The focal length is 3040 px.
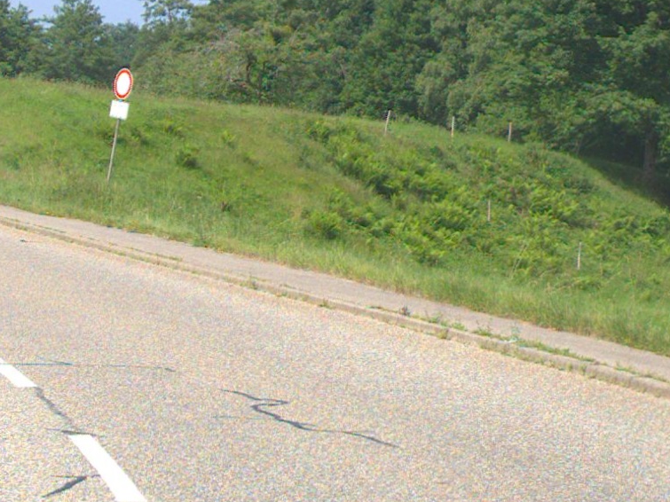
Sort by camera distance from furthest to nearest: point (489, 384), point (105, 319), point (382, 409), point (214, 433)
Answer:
point (105, 319), point (489, 384), point (382, 409), point (214, 433)

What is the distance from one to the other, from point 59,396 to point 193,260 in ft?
49.1

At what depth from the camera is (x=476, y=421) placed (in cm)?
1754

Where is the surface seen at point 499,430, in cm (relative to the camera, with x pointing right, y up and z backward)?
(92, -100, -1715)

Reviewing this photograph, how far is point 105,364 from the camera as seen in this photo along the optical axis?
21.0 metres

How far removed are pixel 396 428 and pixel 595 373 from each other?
4131 mm

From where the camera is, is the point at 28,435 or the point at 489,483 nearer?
the point at 489,483

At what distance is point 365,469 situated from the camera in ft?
49.6

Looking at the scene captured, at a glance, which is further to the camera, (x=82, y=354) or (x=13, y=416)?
(x=82, y=354)

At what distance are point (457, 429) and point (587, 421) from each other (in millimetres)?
926

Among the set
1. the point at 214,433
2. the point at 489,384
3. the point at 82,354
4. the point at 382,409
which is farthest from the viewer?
the point at 82,354

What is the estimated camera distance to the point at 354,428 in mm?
17110

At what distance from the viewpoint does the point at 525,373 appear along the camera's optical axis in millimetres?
20928

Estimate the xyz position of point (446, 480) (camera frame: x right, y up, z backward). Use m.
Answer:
(0.54, -1.10, -14.66)

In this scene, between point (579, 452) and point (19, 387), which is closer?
point (579, 452)

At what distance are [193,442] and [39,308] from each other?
10.3 metres

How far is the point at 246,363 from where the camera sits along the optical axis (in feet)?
69.8

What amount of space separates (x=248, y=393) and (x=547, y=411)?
200 cm

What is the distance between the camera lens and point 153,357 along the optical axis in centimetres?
2164

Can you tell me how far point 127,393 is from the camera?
62.2 ft

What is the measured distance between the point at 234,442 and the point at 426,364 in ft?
18.0

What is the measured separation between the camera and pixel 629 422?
1764 centimetres

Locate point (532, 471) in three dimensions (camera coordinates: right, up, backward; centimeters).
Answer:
(98, -109, -1511)
